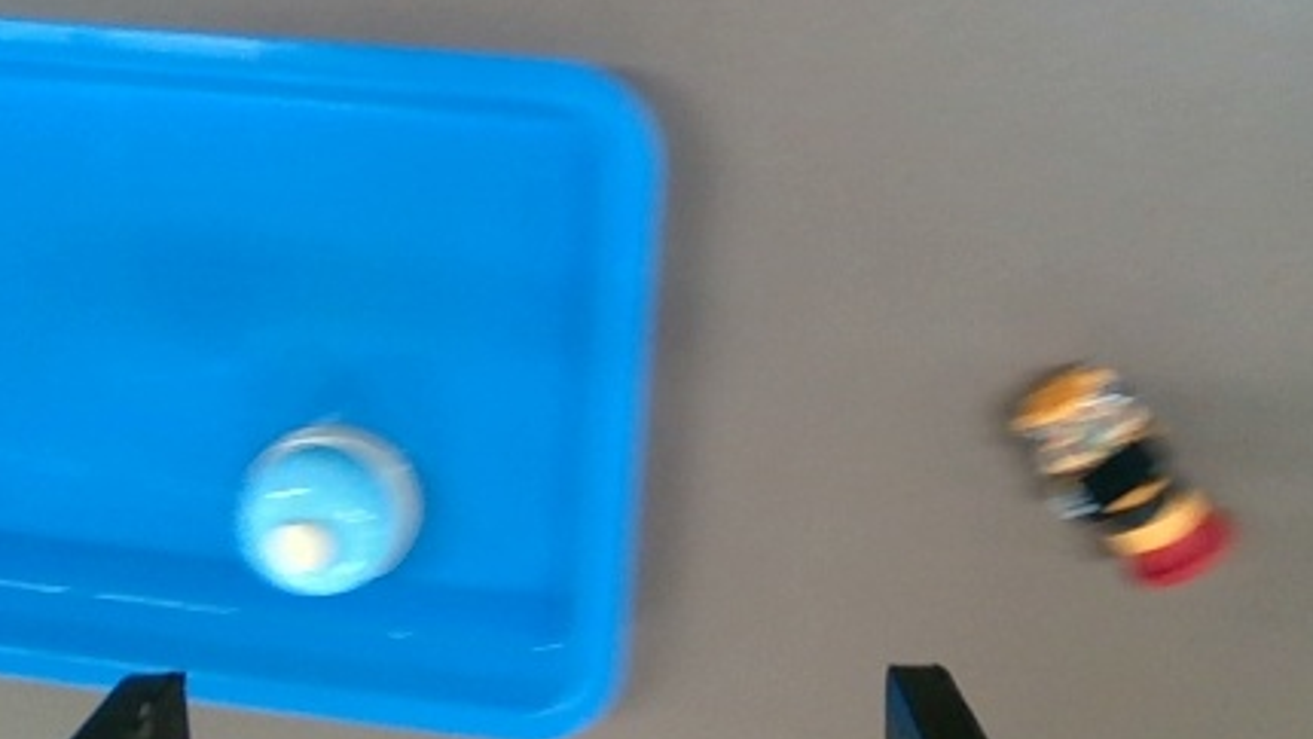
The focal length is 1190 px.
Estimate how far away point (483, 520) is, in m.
0.468
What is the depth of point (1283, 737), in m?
0.457
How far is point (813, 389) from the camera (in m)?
0.444
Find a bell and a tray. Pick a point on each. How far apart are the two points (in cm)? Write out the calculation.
Bell: pixel (328, 508), depth ≈ 43.5 cm
Tray: pixel (32, 200), depth ≈ 45.6 cm
Gap across the image ≈ 16.6 cm
Depth gap = 45.6 - 43.5 = 2.1 cm
Distance = √(gap across the image² + depth gap²) = √(16.6² + 2.1²) = 16.7 cm
